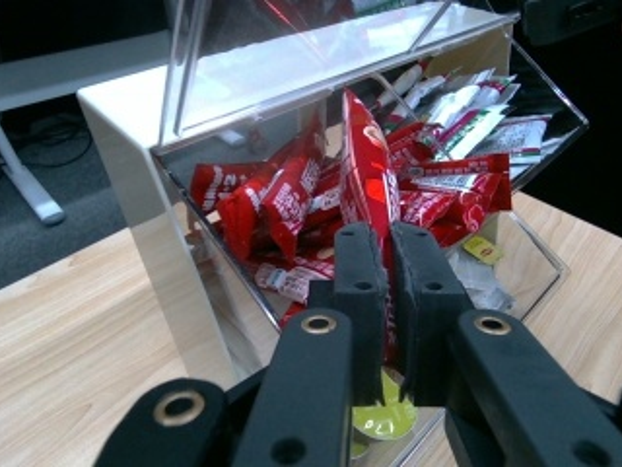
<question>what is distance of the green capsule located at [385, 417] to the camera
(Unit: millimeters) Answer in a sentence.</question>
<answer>The depth of the green capsule located at [385, 417] is 244 millimeters.</answer>
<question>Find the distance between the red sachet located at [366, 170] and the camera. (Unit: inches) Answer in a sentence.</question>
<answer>Seen from the camera, the red sachet located at [366, 170] lies at a depth of 5.2 inches.</answer>
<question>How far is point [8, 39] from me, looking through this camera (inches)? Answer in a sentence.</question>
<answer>The depth of point [8, 39] is 63.7 inches.</answer>
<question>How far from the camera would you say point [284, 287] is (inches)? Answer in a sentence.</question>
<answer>The camera sees point [284, 287] at a depth of 6.6 inches.</answer>
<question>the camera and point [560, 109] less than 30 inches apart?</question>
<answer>Yes.</answer>
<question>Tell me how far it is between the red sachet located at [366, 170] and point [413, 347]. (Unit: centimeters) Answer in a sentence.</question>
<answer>Measured in 3D, the distance from the red sachet located at [366, 170] to point [413, 347] is 6.8 centimeters.</answer>
